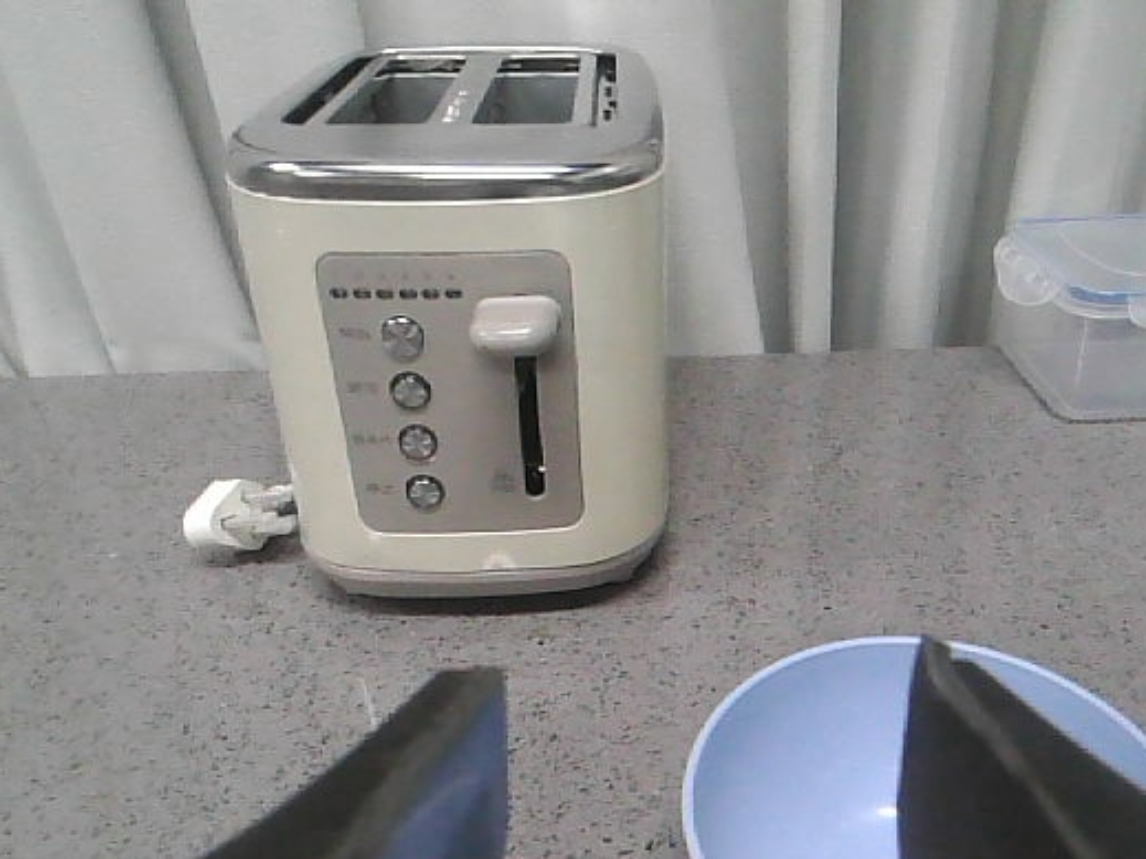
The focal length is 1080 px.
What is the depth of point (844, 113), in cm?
62.3
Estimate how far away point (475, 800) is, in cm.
10.1
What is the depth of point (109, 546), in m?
0.483
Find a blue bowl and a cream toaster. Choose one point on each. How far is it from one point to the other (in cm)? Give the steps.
Blue bowl: at (796, 760), depth ~ 33.4 cm
Cream toaster: at (447, 208), depth ~ 34.8 cm
Gap in the image plane ~ 20.6 cm
Depth gap = 34.8 - 33.4 = 1.4 cm
Straight-line distance = sqrt(gap in the image plane**2 + depth gap**2) = sqrt(20.6**2 + 1.4**2) = 20.6 cm
